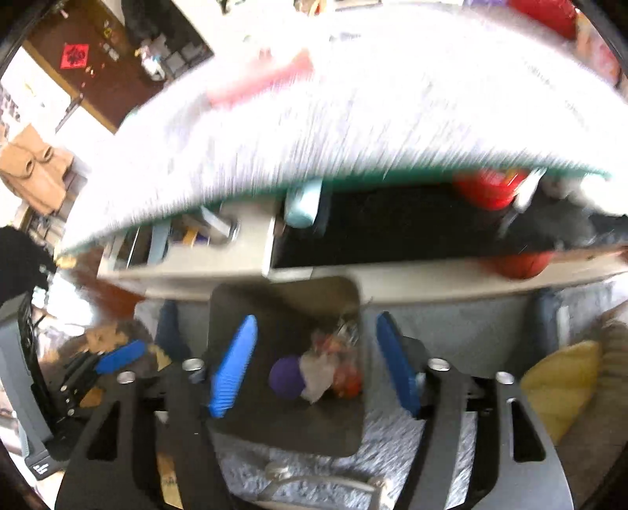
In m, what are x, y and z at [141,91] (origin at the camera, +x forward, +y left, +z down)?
(1.427, 1.624, -1.581)

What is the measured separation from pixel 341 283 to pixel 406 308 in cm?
21.5

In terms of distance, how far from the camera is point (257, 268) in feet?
0.964

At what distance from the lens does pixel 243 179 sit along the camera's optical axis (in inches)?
4.53

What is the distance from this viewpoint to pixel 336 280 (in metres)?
0.268

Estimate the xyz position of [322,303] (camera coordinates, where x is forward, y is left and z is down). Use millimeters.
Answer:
(372, -14, 70)

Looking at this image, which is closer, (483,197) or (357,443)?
(357,443)

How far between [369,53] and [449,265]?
1.046ft

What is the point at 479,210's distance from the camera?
23.4 centimetres

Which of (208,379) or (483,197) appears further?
(483,197)

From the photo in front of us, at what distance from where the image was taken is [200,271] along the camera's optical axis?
0.323m

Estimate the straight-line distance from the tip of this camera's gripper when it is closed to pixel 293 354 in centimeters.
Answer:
32.2

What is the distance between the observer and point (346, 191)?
300 mm

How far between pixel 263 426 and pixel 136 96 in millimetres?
2605

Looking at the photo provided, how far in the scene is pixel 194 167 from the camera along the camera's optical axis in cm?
14.1

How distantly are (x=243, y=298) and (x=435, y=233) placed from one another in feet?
0.867

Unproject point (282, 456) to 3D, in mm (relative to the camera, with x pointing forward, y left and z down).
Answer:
(372, 64, 409)

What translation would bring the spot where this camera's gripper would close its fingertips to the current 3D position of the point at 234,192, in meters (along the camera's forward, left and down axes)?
(-0.014, 0.042, -0.070)

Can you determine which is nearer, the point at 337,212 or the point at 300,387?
the point at 337,212

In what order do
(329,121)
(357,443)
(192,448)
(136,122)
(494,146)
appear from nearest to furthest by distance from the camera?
(192,448), (494,146), (329,121), (357,443), (136,122)

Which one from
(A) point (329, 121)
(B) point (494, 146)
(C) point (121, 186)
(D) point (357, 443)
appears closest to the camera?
(B) point (494, 146)

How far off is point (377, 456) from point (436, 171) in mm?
470

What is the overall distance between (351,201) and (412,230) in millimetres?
85

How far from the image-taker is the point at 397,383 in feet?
0.277

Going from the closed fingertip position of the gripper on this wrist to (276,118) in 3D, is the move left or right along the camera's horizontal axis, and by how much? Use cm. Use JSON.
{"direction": "left", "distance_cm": 2.4}

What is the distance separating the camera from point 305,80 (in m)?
0.143

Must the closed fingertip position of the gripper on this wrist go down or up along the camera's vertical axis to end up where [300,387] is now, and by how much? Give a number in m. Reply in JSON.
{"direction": "down", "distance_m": 0.184}
